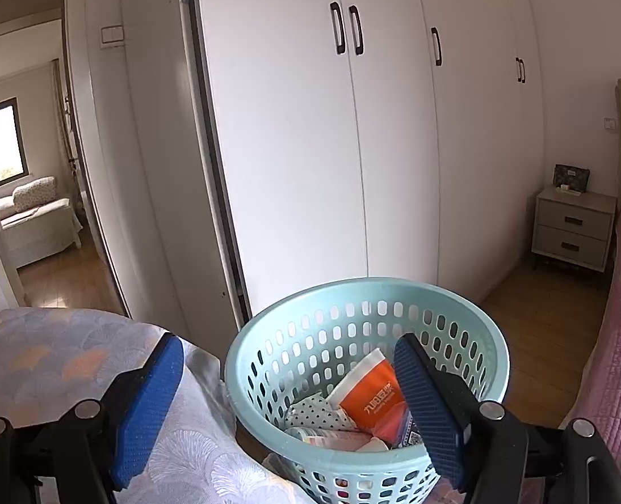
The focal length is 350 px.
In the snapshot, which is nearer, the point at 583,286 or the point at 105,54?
the point at 105,54

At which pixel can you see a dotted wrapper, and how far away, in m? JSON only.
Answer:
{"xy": [313, 415], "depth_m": 0.388}

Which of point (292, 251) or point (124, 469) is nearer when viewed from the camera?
point (124, 469)

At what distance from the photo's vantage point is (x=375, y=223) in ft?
2.86

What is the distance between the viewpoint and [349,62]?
694 millimetres

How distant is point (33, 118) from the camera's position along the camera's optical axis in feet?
11.33

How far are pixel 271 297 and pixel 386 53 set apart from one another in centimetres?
65.1

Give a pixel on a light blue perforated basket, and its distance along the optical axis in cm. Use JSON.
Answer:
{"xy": [327, 458], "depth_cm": 20.4}

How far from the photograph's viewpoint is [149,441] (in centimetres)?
7.9

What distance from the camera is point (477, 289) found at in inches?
56.83

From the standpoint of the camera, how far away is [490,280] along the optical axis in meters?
1.51

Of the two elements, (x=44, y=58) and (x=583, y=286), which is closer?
(x=583, y=286)

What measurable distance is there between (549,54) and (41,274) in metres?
4.32

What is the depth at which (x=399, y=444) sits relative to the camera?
332 millimetres

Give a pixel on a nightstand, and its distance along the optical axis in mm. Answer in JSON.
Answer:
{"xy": [574, 228], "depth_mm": 1465}

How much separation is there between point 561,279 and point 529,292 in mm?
281

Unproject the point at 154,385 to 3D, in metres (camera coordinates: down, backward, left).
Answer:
(0.040, -0.090, 0.046)

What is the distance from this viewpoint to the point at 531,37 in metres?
1.42

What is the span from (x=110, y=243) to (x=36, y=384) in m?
0.82

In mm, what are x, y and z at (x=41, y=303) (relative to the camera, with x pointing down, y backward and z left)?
(394, -2061, 2040)

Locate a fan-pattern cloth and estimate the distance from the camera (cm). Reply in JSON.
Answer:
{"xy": [208, 498], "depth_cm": 17.2}
